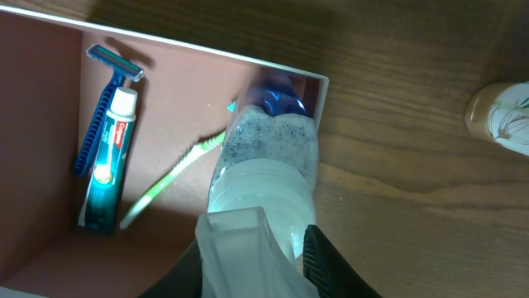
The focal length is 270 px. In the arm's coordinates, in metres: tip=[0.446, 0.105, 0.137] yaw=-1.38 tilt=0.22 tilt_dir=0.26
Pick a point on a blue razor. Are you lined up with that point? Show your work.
Blue razor: at (126, 69)
Going straight down, the gripper lands at: (265, 152)
Offset right in the picture ≈ -0.108 m
Offset up in the picture ≈ 0.069 m
Picture right, in the arm's axes = (cos(yaw), sin(yaw)) = (cos(-1.38), sin(-1.38)) = (0.190, -0.982)
Picture up, in the arm's axes = (-sin(yaw), cos(yaw)) = (0.982, 0.190)
Move = offset right × picture right + offset up × picture up = -0.108 × (0.190, -0.982) + 0.069 × (0.982, 0.190) = (0.047, 0.119) m
New position = tip + move = (0.446, 0.105) + (0.047, 0.119) = (0.493, 0.224) m
Distance to move = √(0.047² + 0.119²) = 0.128 m
Lined up (within 0.02 m)? 0.128 ≥ 0.02, so no
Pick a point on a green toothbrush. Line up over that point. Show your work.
Green toothbrush: at (202, 147)
Going straight down, the gripper lands at: (265, 152)
Offset right in the picture ≈ -0.055 m
Offset up in the picture ≈ 0.004 m
Picture right, in the arm's axes = (cos(yaw), sin(yaw)) = (cos(-1.38), sin(-1.38)) = (0.190, -0.982)
Picture up, in the arm's axes = (-sin(yaw), cos(yaw)) = (0.982, 0.190)
Move = offset right × picture right + offset up × picture up = -0.055 × (0.190, -0.982) + 0.004 × (0.982, 0.190) = (-0.007, 0.055) m
New position = tip + move = (0.446, 0.105) + (-0.007, 0.055) = (0.439, 0.160) m
Distance to move = √((-0.007)² + 0.055²) = 0.055 m
Lined up before the move (within 0.02 m)? 0.055 ≥ 0.02, so no
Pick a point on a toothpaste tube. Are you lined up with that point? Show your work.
Toothpaste tube: at (100, 206)
Going straight down, the gripper lands at: (265, 152)
Offset right in the picture ≈ -0.149 m
Offset up in the picture ≈ -0.051 m
Picture right, in the arm's axes = (cos(yaw), sin(yaw)) = (cos(-1.38), sin(-1.38)) = (0.190, -0.982)
Picture up, in the arm's axes = (-sin(yaw), cos(yaw)) = (0.982, 0.190)
Move = offset right × picture right + offset up × picture up = -0.149 × (0.190, -0.982) + (-0.051) × (0.982, 0.190) = (-0.078, 0.137) m
New position = tip + move = (0.446, 0.105) + (-0.078, 0.137) = (0.368, 0.242) m
Distance to move = √((-0.078)² + 0.137²) = 0.158 m
Lined up (within 0.02 m)? 0.158 ≥ 0.02, so no
